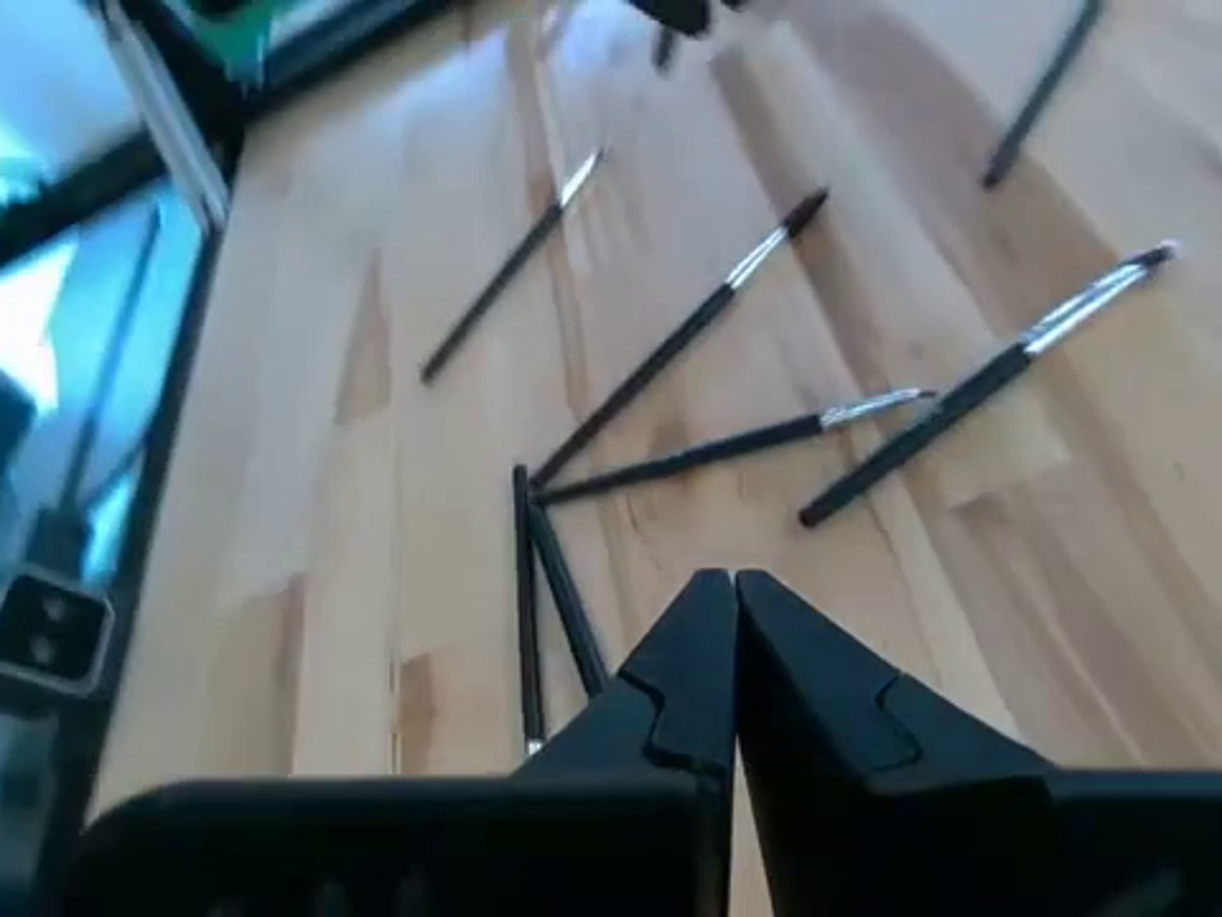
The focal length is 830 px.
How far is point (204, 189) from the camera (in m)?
0.545
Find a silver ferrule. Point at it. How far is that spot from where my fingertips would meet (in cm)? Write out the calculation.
Where the fingertips would meet: at (745, 602), depth ≈ 10.9 cm
Silver ferrule: at (1134, 271), depth ≈ 24.5 cm
Ahead = object depth - fingertip depth = 24.5 - 10.9 = 13.6 cm
Right of the fingertips ≈ 13.0 cm
Down from the fingertips ≈ -7.5 cm
Total distance = √(ahead² + right² + down²) = √(13.6² + 13.0² + (-7.5)²) = 20.3 cm
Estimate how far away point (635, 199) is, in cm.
36.6
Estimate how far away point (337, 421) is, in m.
0.368
